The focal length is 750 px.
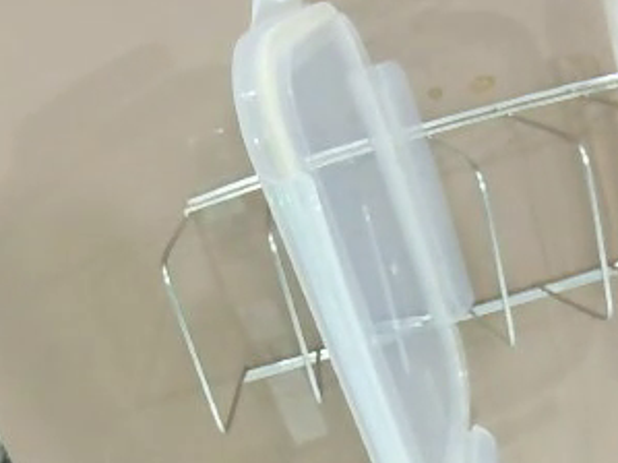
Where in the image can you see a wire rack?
(550,273)

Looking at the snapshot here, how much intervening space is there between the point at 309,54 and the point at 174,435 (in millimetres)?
218

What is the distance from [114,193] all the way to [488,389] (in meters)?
0.204

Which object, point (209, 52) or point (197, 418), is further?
point (197, 418)

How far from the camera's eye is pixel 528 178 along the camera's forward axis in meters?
0.342

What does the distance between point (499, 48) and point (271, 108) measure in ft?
0.605

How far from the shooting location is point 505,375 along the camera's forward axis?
1.181 feet

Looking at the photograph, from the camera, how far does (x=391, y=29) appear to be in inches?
13.01

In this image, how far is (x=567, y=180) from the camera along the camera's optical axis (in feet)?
1.124

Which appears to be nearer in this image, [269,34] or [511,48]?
[269,34]

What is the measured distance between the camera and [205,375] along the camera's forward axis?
0.355m

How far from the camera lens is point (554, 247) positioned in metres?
0.348

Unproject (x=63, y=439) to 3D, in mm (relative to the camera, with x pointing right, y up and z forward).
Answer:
(-127, -102, 360)

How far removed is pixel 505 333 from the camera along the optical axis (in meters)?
0.356

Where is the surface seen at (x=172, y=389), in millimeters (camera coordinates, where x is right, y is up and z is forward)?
(-67, -76, 356)

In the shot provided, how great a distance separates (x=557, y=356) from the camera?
14.12 inches

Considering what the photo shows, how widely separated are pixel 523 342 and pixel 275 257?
12.8cm

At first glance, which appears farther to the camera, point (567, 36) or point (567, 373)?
point (567, 373)
